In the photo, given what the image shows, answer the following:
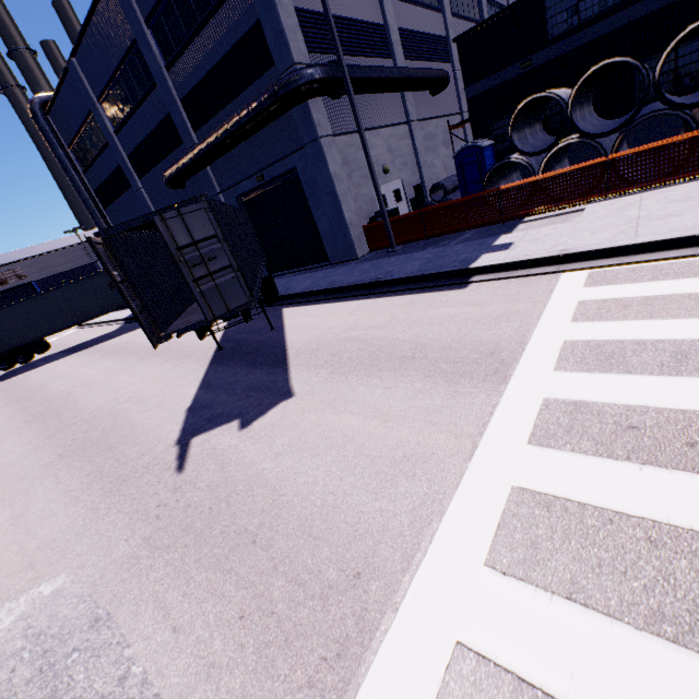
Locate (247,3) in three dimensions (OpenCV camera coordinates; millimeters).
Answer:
(-3858, -13059, 13203)

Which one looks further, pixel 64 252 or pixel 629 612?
pixel 64 252

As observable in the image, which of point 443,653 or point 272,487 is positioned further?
point 272,487

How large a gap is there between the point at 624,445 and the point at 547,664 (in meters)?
2.06

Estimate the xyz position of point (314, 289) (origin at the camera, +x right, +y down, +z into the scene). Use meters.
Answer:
(-1.27, -2.14, 12.55)

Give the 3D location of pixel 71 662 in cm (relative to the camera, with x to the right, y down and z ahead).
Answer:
(-244, 275, 307)

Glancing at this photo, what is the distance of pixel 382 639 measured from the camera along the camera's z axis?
8.29 feet

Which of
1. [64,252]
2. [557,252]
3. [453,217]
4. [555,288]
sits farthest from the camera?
[64,252]

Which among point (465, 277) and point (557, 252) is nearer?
point (557, 252)

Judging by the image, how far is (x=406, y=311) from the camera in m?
8.30

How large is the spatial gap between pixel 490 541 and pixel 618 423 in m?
1.85

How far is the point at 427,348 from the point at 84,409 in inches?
387

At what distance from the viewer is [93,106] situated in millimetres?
21906

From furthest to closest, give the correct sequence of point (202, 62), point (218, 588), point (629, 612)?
point (202, 62)
point (218, 588)
point (629, 612)

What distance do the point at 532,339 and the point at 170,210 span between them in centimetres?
695

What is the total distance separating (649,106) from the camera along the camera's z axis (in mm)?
12727

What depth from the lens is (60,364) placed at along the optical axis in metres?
18.5

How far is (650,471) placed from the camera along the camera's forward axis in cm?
297

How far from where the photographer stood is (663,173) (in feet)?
31.2

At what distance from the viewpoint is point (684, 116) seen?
9922 mm

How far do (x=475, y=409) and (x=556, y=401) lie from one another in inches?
35.3

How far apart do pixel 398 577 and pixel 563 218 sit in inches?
448

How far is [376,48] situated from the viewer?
17203mm
